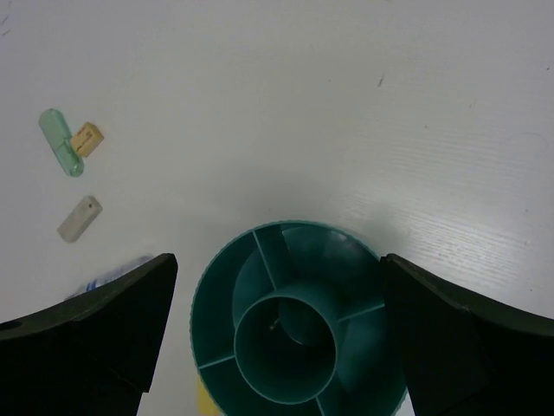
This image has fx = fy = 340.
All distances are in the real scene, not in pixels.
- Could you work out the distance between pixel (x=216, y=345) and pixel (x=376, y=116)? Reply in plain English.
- Measured in 3D, the distance from pixel (x=216, y=345) to pixel (x=376, y=116) is 9.1 in.
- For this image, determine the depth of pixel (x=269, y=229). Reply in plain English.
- The distance from the camera to pixel (x=269, y=229) is 9.4 in.
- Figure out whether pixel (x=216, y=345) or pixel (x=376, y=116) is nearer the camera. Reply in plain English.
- Between pixel (x=376, y=116) and pixel (x=216, y=345), the one that comes first in depth is pixel (x=216, y=345).
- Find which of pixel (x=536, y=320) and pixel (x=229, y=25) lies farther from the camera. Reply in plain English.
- Between pixel (x=536, y=320) and pixel (x=229, y=25), the greater distance from the camera belongs to pixel (x=229, y=25).
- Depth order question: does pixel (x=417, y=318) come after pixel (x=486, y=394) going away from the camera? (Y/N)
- Y
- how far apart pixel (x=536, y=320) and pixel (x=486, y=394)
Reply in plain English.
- As the crow flies, pixel (x=536, y=320) to pixel (x=486, y=394) is 0.8 in.
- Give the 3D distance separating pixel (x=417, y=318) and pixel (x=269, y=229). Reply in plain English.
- From pixel (x=417, y=318) to pixel (x=269, y=229) it is 5.6 in.
